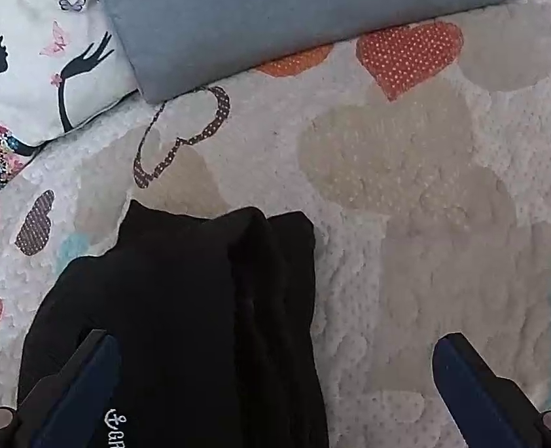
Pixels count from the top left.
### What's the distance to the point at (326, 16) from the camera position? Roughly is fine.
31 centimeters.

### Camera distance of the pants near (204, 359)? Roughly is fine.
16 centimeters.

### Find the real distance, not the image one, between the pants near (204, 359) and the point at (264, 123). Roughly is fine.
19 centimeters.

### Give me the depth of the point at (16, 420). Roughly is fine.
7 centimeters.

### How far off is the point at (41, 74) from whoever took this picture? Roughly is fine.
38 centimeters.

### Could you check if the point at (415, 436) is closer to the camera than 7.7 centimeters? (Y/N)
N.

